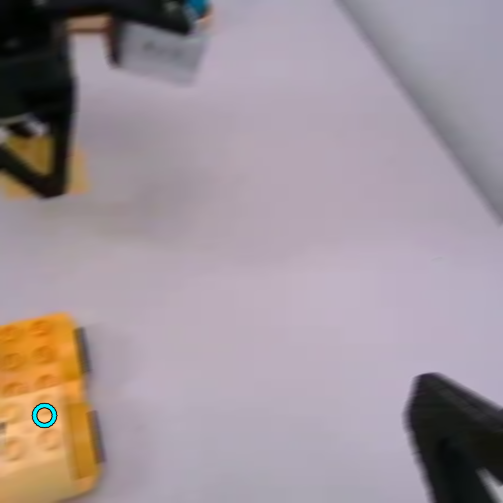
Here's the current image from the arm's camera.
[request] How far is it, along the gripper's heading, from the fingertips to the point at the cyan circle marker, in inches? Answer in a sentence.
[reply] Ignoring sideways offset, the point at the cyan circle marker is ahead of the fingertips along the gripper's pointing direction by 3.0 in.
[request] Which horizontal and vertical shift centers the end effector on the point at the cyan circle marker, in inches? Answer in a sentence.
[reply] Centering the claw on the point at the cyan circle marker means moving it 3.0 in left and 3.5 in down.
